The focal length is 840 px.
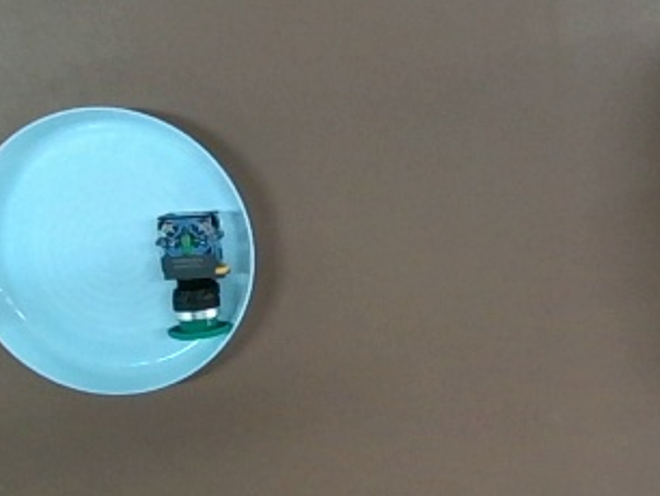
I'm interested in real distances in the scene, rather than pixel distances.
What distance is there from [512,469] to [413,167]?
0.214 m

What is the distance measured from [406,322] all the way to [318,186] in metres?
0.105

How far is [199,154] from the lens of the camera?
53.4cm

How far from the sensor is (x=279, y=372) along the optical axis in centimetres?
56.0

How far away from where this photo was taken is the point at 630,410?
54.0 centimetres

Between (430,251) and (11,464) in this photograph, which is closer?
(430,251)

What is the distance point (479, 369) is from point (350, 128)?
0.585 feet

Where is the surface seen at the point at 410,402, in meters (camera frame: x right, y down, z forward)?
(0.055, 0.102, 0.554)

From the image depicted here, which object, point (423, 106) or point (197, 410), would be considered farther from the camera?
point (197, 410)

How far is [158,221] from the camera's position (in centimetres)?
54.6

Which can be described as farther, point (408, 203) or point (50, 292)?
point (50, 292)

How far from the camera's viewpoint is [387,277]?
540 mm

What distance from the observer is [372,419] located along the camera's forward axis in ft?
1.835

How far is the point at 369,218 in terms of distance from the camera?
1.752ft

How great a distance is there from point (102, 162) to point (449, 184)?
22.0cm

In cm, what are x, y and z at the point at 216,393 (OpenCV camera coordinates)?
(-7.4, 9.7, 56.7)

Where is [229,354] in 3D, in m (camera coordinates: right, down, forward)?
(-0.065, 0.070, 0.561)

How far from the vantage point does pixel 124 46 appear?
530 mm

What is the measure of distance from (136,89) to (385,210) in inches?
6.78

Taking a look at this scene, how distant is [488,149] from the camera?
0.517m

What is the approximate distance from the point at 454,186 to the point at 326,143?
0.085 m
